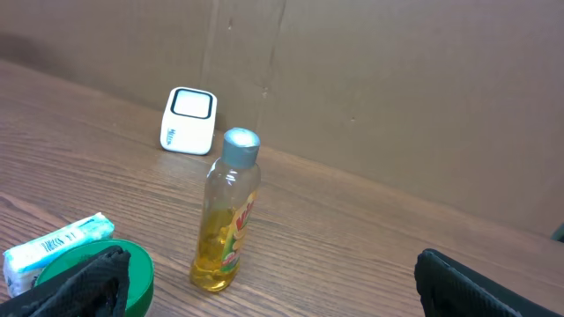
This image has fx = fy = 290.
Input: If this image were mirrored top-to-bottom, would the green-lidded jar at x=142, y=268 then be to the left or right of the bottle at x=233, y=175?
Output: left
Input: Suppose the picture is reflected across a vertical line. Would the green-lidded jar then sit to the left or right of the bottle at x=233, y=175?
Output: right
